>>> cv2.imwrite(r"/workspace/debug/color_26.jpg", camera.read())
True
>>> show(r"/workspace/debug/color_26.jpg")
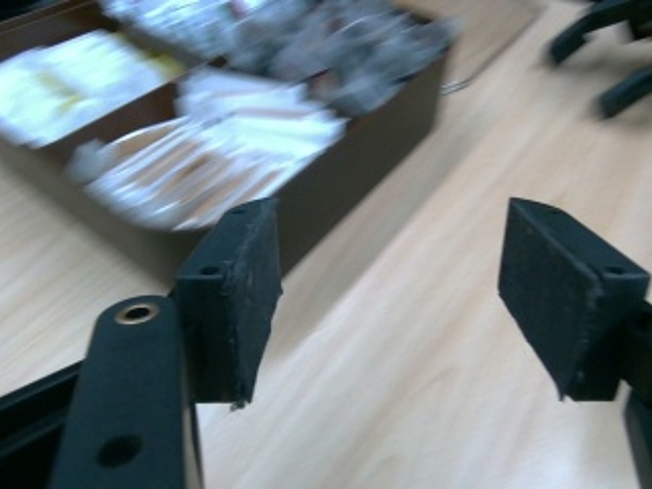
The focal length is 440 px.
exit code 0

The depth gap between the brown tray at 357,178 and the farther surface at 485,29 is 17.4 centimeters.
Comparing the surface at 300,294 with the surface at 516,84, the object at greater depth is the surface at 516,84.
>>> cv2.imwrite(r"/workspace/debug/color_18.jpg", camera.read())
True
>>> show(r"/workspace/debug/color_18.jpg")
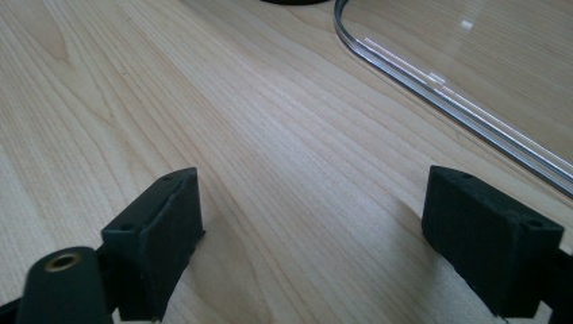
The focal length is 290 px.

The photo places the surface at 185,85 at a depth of 13.4 centimeters.
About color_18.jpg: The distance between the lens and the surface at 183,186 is 7.4 centimeters.
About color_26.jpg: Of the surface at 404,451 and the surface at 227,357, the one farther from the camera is the surface at 404,451.
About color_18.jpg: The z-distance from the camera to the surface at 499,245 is 6.1 centimeters.
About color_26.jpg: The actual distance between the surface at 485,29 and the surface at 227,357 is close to 46.1 centimeters.
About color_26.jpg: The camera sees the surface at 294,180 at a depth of 20.7 centimeters.
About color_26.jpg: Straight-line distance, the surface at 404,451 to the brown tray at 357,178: 14.7 centimeters.
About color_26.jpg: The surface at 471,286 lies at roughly 23.7 centimeters from the camera.
